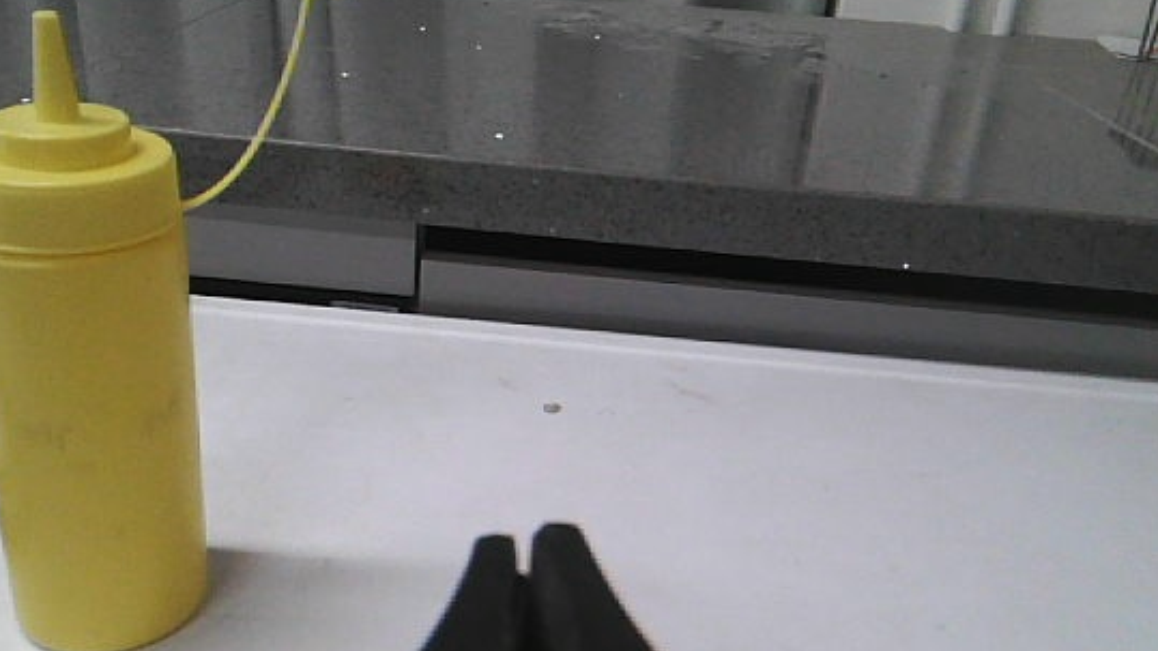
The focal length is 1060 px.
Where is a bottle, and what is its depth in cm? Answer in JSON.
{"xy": [67, 215], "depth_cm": 28.3}
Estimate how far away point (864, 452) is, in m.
0.503
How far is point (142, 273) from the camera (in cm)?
30.0
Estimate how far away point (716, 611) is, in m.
0.395
